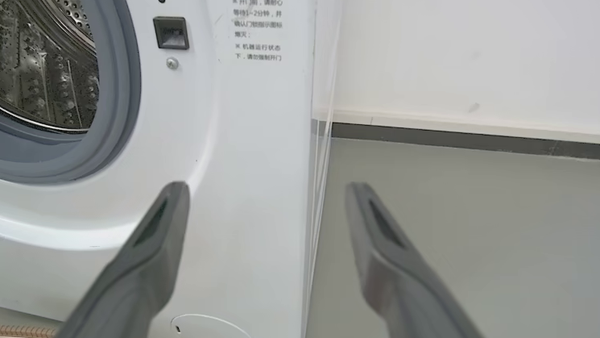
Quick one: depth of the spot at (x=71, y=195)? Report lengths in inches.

About 15.6 inches.

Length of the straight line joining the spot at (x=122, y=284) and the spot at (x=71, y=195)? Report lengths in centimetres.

Approximately 38.3 centimetres.

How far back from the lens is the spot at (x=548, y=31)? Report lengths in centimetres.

78.7 centimetres.

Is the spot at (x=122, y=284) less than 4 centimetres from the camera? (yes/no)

No

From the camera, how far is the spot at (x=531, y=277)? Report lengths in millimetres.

About 702 millimetres.

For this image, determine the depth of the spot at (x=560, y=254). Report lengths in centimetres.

The depth is 73.8 centimetres.

